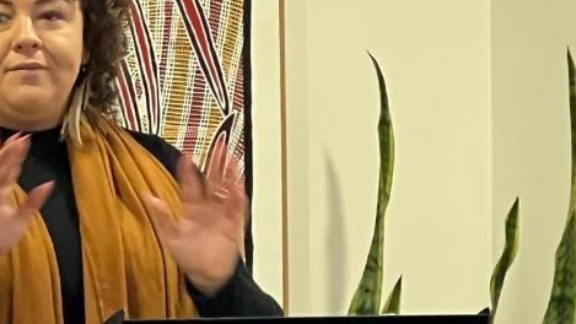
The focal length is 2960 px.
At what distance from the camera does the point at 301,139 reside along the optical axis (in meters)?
5.43

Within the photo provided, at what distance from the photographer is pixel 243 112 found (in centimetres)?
531

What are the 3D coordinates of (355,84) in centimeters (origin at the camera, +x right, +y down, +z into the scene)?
(13, -14, 552)

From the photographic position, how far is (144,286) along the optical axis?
4.81 m

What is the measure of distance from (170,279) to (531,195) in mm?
1037

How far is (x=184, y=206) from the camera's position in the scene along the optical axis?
5.10 meters

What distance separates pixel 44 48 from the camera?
4867mm

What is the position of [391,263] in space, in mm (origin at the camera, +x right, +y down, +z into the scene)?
(194, 191, 5582)

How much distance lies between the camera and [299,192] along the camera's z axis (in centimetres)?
542

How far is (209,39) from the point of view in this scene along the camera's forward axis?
208 inches

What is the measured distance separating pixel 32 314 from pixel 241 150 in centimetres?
72

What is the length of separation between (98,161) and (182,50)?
0.39 meters

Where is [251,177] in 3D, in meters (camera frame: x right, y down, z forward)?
(-0.07, 0.03, 5.27)

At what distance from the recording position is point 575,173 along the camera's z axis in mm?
4916

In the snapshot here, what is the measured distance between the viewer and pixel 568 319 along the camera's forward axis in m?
5.02

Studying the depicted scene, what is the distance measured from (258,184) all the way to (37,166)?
0.54 meters

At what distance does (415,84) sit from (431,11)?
0.15 meters

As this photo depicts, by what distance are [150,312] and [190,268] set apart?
13 centimetres

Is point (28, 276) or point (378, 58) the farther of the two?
point (378, 58)
